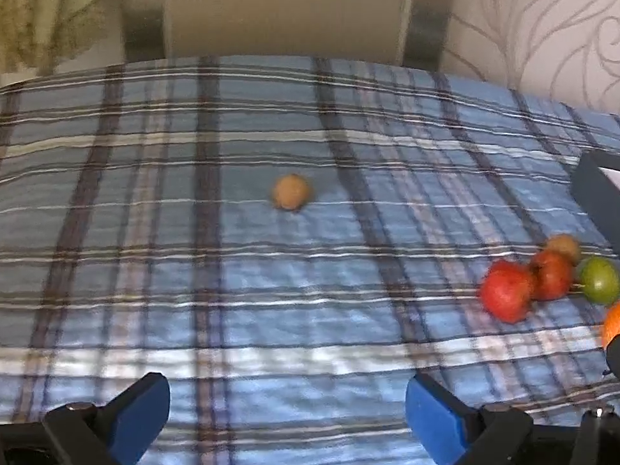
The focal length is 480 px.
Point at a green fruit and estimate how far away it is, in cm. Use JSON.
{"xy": [600, 280], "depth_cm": 25.7}
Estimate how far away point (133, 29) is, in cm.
48.0
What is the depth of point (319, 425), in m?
0.200
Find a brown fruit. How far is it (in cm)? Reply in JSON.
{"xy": [291, 191], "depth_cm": 30.2}
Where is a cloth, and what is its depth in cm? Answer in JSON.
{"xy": [110, 240], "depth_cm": 27.7}
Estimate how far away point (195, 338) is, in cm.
22.9
